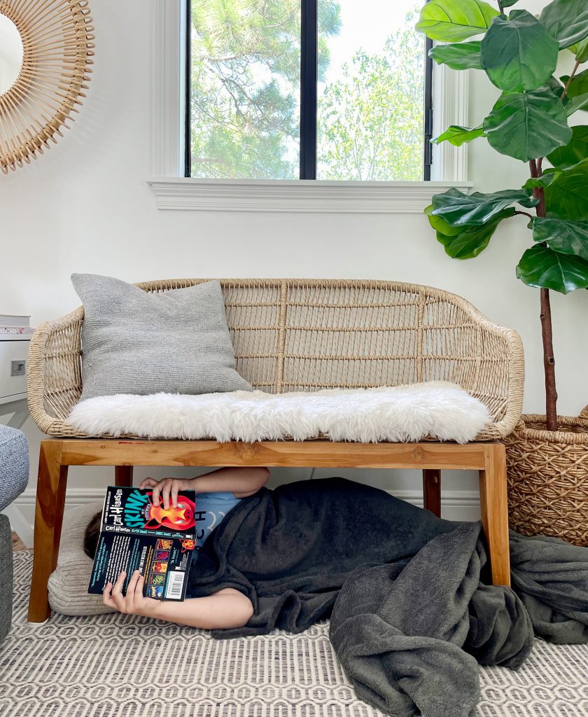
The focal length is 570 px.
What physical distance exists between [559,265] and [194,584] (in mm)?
1262

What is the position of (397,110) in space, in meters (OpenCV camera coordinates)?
(0.38, -0.91, 2.11)

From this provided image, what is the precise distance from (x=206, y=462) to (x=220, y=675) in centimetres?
40

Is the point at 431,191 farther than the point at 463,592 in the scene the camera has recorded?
Yes

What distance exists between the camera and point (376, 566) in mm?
1263

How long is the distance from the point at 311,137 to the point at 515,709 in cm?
184

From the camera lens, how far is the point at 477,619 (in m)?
1.06

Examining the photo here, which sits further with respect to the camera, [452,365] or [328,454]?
[452,365]

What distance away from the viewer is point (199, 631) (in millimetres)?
1203

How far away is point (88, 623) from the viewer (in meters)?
1.23

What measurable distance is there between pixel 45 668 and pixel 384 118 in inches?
77.5

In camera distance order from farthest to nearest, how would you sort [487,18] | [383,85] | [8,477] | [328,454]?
[383,85] → [487,18] → [328,454] → [8,477]

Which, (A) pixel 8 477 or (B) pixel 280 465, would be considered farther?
(B) pixel 280 465

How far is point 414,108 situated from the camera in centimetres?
211

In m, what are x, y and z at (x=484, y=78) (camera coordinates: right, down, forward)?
(0.65, -0.96, 1.96)

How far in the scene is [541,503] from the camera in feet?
4.88

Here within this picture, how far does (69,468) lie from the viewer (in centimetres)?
190

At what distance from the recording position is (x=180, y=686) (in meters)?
0.99

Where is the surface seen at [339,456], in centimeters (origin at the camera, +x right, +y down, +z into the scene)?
(10, 21, 122)

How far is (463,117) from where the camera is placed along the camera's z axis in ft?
6.40

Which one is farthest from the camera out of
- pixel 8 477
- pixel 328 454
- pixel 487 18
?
pixel 487 18

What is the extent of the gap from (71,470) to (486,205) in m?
1.56

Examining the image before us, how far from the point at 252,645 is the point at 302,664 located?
121 millimetres
